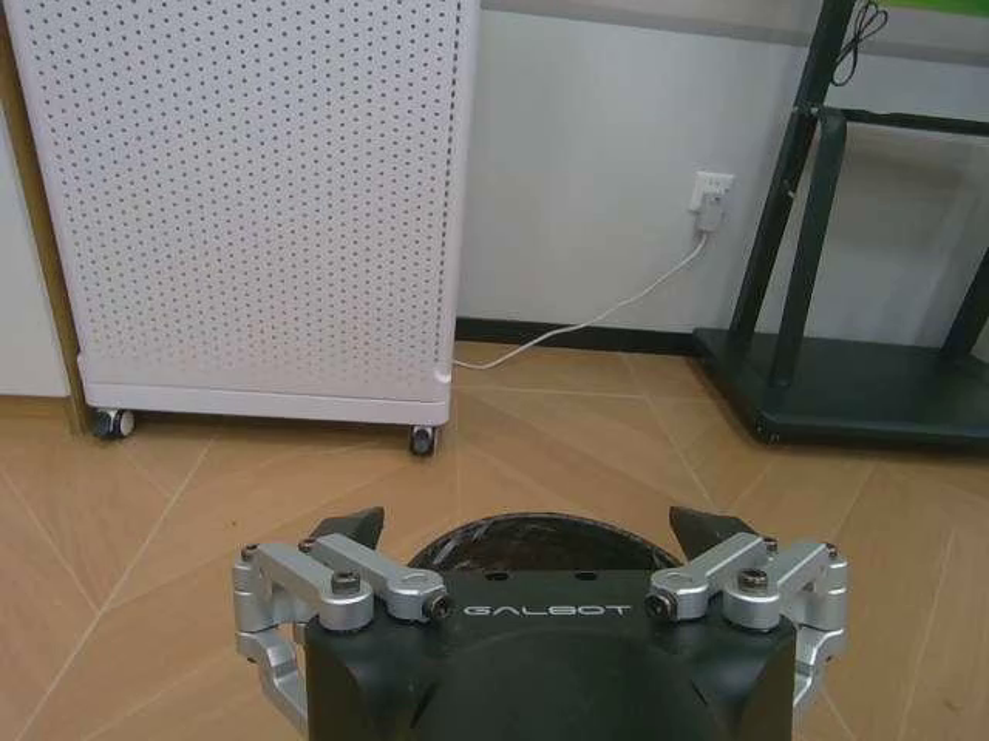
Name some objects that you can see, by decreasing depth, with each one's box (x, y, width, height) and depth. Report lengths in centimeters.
white wall outlet: [689, 171, 47, 42]; 133.1 cm
white power plug: [695, 193, 30, 42]; 133.0 cm
black metal stand: [695, 0, 294, 448]; 119.5 cm
white pegboard rack: [6, 0, 473, 425]; 81.8 cm

